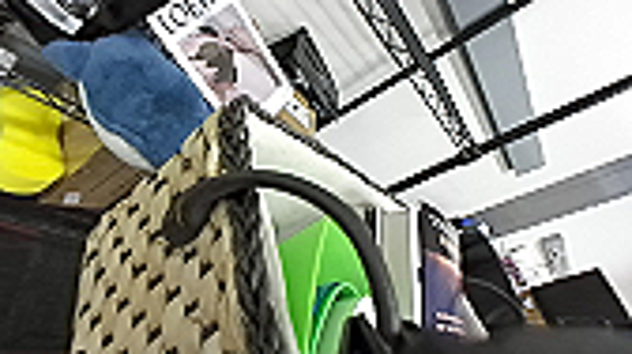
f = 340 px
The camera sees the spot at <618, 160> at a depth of 1.533 meters.
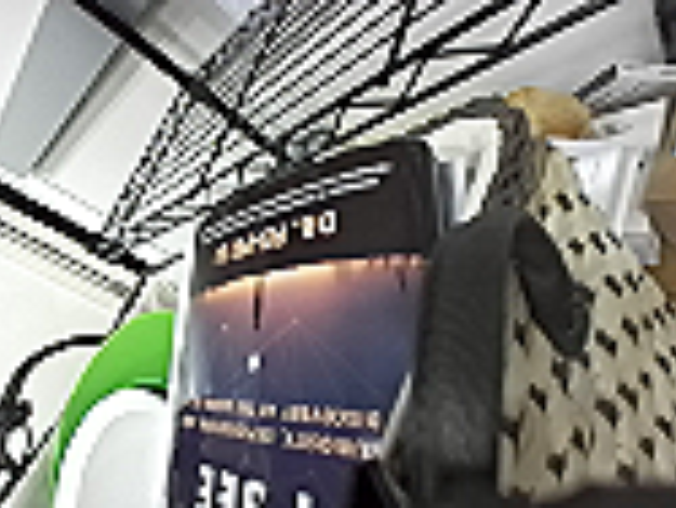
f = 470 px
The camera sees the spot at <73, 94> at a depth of 0.920 meters.
